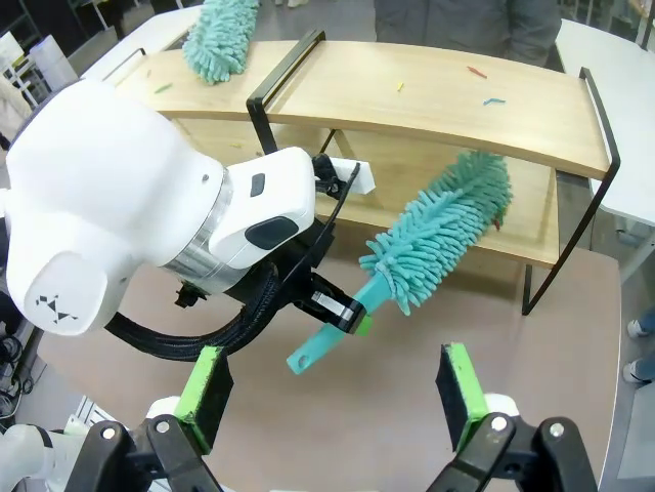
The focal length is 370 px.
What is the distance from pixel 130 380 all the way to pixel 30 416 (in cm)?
176.6

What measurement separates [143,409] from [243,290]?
1.602 ft

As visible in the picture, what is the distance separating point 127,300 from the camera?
2.356ft

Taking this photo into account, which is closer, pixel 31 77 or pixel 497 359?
pixel 497 359

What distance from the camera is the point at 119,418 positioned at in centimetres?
57.8

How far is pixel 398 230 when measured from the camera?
0.427 meters

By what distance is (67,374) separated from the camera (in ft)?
2.107

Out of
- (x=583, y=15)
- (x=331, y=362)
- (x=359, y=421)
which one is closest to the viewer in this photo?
(x=359, y=421)

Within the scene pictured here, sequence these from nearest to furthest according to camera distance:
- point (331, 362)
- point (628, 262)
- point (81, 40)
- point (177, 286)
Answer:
point (331, 362) → point (177, 286) → point (628, 262) → point (81, 40)

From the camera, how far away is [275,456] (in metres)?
0.516

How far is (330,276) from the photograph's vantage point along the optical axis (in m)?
0.672

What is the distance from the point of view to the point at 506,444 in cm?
8.8

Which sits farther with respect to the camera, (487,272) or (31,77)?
(31,77)

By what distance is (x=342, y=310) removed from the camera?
1.114ft

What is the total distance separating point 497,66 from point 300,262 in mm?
367

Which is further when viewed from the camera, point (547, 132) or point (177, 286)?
point (177, 286)

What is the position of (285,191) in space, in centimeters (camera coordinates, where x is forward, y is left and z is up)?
(22.5, 2.6, 3.8)

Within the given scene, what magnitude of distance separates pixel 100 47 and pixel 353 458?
17.673ft

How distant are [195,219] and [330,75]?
310mm

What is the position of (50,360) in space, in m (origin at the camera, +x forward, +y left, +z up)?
(0.666, 0.646, -0.250)

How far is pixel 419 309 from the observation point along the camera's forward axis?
23.96 inches

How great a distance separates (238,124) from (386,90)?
408 millimetres

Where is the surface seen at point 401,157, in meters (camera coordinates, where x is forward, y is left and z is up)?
(0.583, -0.120, 0.156)
